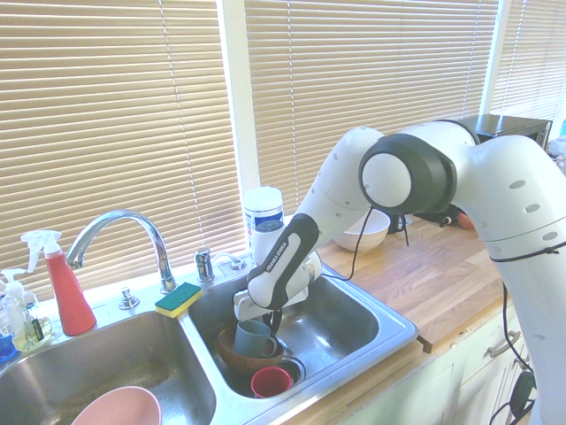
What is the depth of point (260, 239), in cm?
78.2
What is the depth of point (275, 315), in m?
0.927
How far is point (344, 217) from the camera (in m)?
0.593
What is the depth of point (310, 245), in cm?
60.8
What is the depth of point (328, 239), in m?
0.622
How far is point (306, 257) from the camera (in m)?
0.633
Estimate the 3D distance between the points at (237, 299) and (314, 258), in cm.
23.2
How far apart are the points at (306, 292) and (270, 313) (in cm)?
11.1
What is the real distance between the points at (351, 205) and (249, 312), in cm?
43.9
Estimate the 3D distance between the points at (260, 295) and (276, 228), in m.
0.159
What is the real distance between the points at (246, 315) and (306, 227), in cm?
38.2
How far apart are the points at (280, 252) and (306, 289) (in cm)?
30.9
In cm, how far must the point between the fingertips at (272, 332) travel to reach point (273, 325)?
3.1
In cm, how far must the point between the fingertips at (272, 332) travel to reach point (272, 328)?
3.2
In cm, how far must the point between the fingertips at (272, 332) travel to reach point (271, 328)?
3.2
